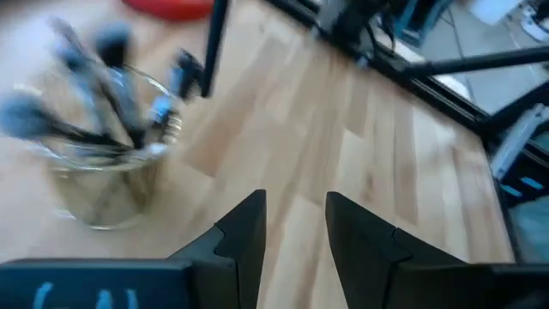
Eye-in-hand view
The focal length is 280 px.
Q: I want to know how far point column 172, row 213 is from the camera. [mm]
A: 249 mm
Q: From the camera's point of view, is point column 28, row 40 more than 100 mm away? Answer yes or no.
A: yes
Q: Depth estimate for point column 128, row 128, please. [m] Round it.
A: 0.17 m
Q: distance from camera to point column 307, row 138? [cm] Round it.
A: 37 cm
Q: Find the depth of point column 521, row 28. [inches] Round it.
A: 166 in
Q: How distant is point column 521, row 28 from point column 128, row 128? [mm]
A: 5897 mm
